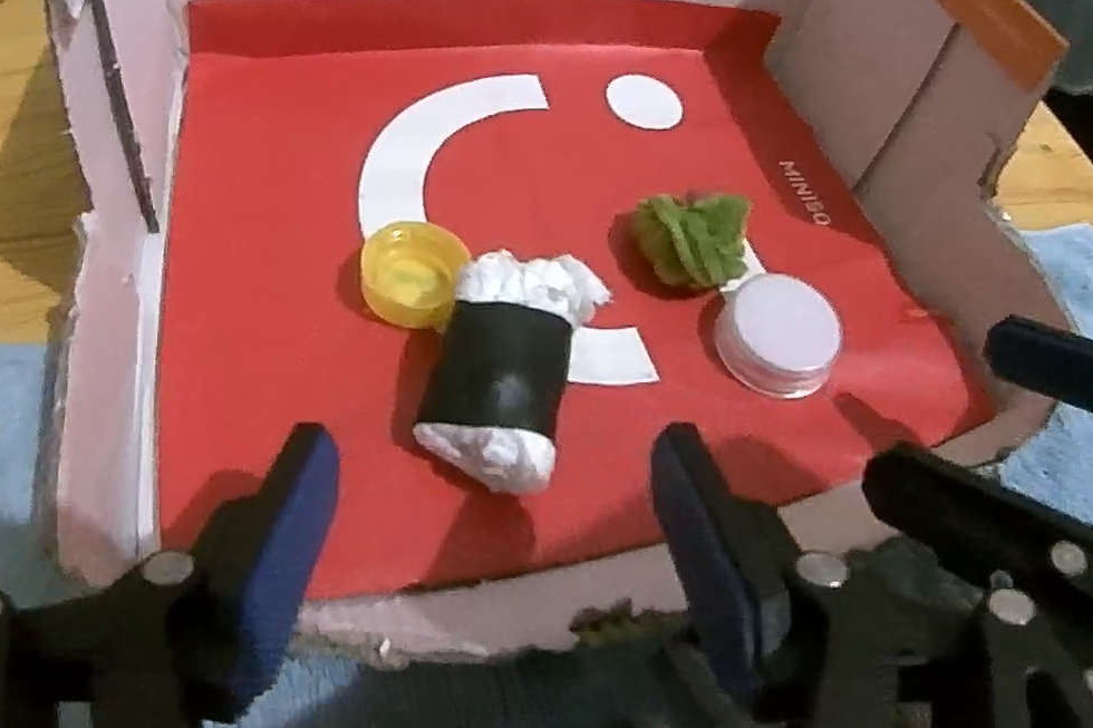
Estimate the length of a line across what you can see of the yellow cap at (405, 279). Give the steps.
True span ≈ 3.1 cm
Opposite edges: (390, 325), (426, 221)
Span in pixels = √((426 − 390)² + (325 − 221)²) = 110 px
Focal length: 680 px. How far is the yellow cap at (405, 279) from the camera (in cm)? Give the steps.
Depth = focal length × true span ÷ span in pixels = 680 × 3.1 ÷ 110 = 19.2 cm
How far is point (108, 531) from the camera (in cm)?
11.6
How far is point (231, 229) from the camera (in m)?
0.198
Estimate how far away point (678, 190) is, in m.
0.241
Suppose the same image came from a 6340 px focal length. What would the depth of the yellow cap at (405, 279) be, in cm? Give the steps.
Depth = focal length × true span ÷ span in pixels = 6340 × 3.1 ÷ 110 = 178.7 cm
